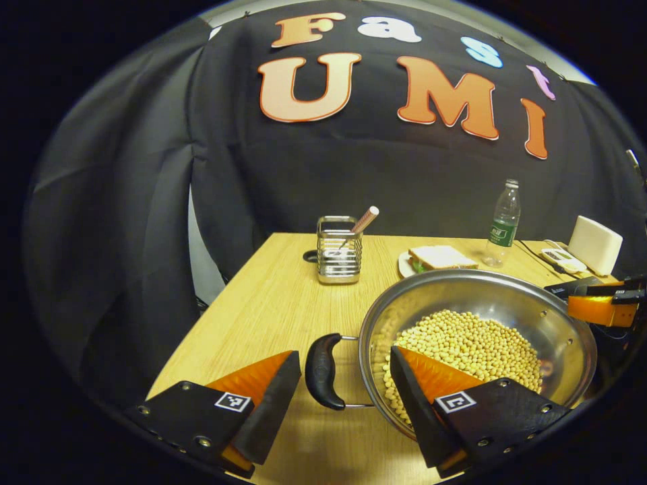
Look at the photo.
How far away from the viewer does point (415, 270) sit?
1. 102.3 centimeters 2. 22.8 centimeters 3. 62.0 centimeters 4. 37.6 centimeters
4. 37.6 centimeters
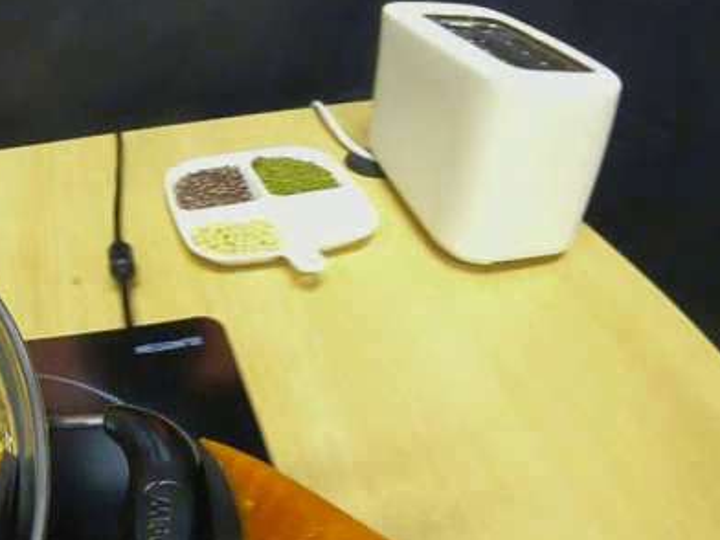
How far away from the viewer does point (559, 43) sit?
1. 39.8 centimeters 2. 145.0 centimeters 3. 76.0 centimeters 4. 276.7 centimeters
1. 39.8 centimeters
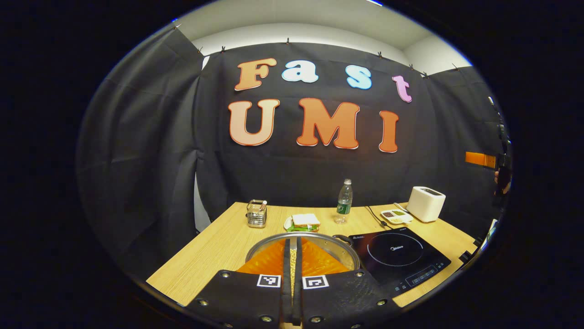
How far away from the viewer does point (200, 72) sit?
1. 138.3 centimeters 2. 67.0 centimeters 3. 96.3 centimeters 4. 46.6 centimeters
2. 67.0 centimeters
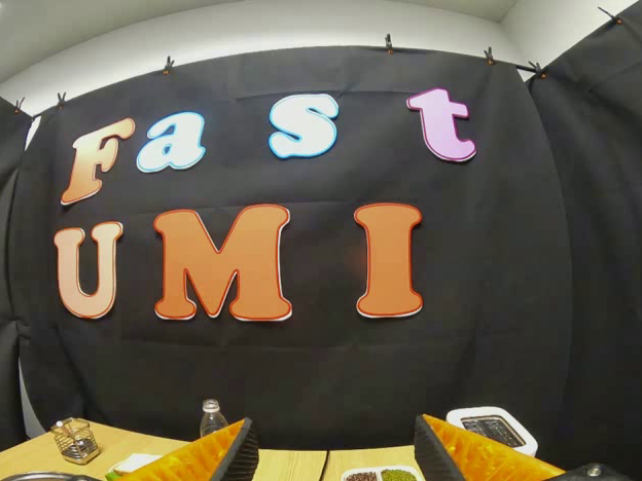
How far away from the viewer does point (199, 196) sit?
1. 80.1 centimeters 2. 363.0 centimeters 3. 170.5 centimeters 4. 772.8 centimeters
1. 80.1 centimeters
